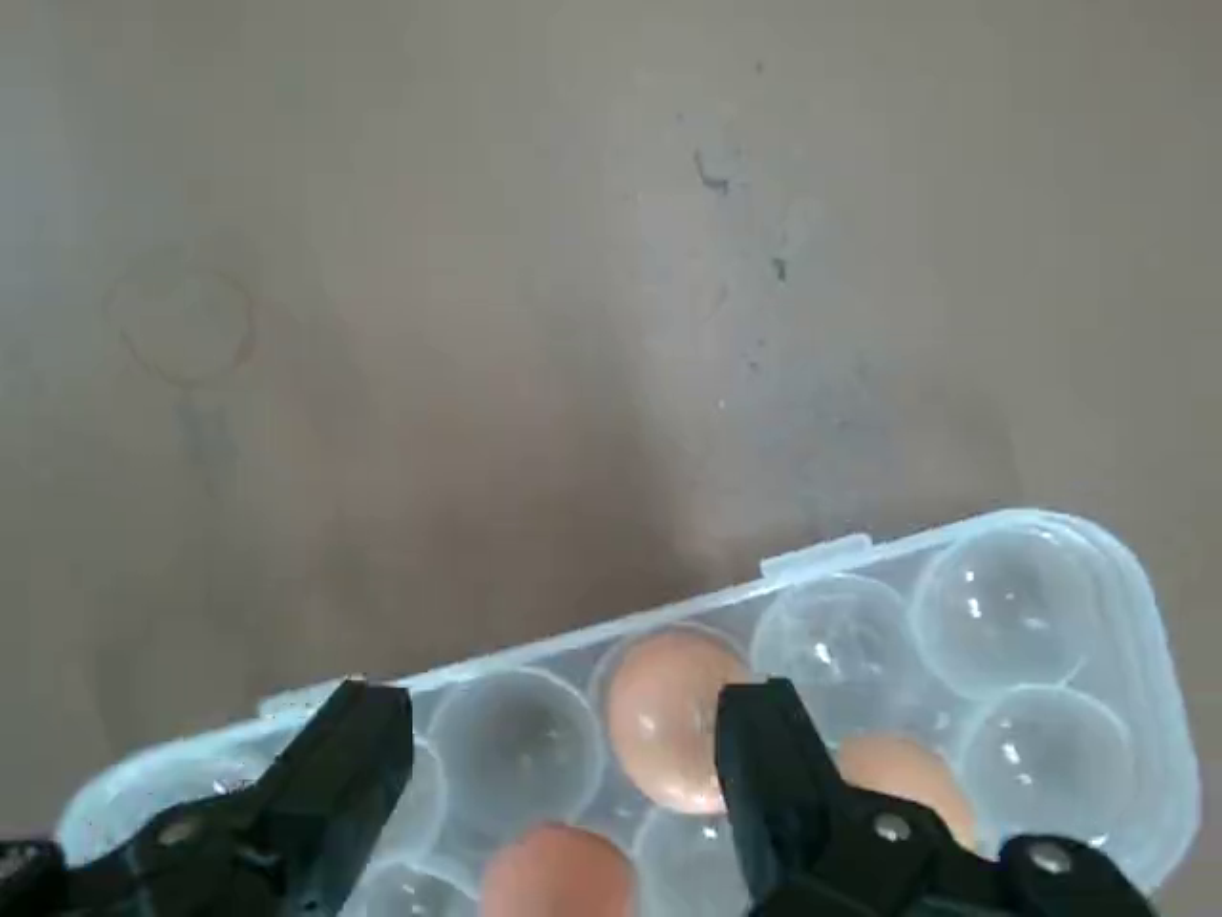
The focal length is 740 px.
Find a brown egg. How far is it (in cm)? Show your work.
Position in the image: (669, 679)
Opposite edges: (655, 801), (687, 632)
Size in the image = sqrt((687 - 655)**2 + (801 - 632)**2) = 172 px
True size ~ 4.4 cm
Depth = focal length * true size / size in the image = 740 * 4.4 / 172 = 18.9 cm
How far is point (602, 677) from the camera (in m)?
0.21
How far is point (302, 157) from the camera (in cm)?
23.0
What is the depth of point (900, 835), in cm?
8.8
